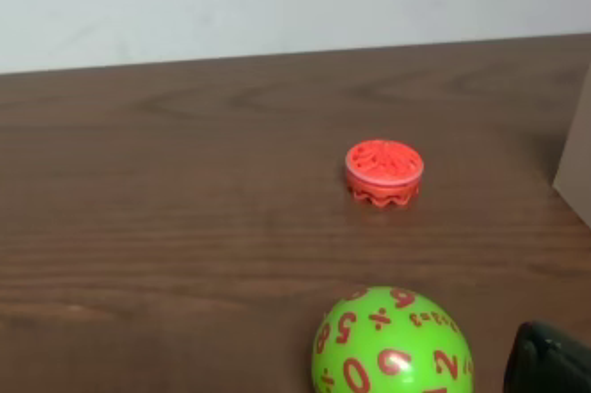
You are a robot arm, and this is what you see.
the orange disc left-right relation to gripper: Right
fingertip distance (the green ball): 5.6 inches
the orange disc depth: 15.4 inches
